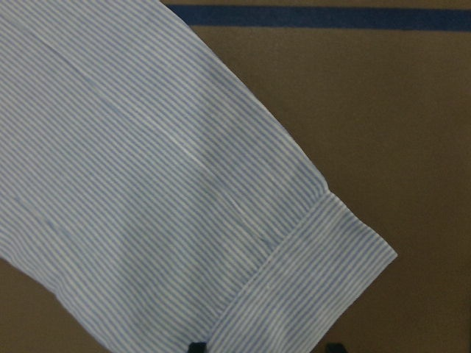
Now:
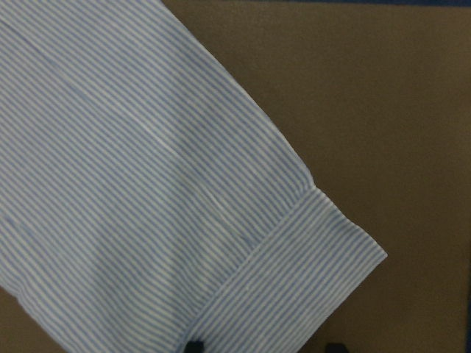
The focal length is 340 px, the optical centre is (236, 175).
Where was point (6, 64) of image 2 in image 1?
[49, 82]
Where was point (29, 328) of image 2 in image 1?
[61, 320]
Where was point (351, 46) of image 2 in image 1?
[360, 69]
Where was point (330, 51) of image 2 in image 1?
[340, 73]
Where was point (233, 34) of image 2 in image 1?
[251, 57]
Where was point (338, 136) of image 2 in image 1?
[346, 151]
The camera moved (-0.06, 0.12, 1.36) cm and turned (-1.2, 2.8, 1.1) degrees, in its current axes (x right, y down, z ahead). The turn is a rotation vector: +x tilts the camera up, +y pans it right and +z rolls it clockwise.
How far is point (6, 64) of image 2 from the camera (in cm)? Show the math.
In image 1: (49, 82)
Lens distortion: small
Without the rotation = (49, 82) rotated by (1.2, -2.8, -1.1) degrees = (24, 75)
Shift in x = 24 − 6 = 18 px
Pixels from centre = 24 − 236 = -212 px
Depth = (focal length × move right − pixels from centre × move ahead) / shift = (340 × (-0.06) − (-212) × 1.36) / 18 = (-20.4 − (-288.32)) / 18 = 267.92 / 18 = 14.9 cm
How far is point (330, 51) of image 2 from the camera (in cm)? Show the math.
In image 1: (340, 73)
Lens distortion: small
Without the rotation = (340, 73) rotated by (1.2, -2.8, -1.1) degrees = (321, 65)
Shift in y = 65 − 51 = 14 px
Pixels from centre = 65 − 175 = -110 px
Depth = (focal length × move down − pixels from centre × move ahead) / shift = (340 × 0.12 − (-110) × 1.36) / 14 = (40.8 − (-149.6)) / 14 = 190.4 / 14 = 13.6 cm
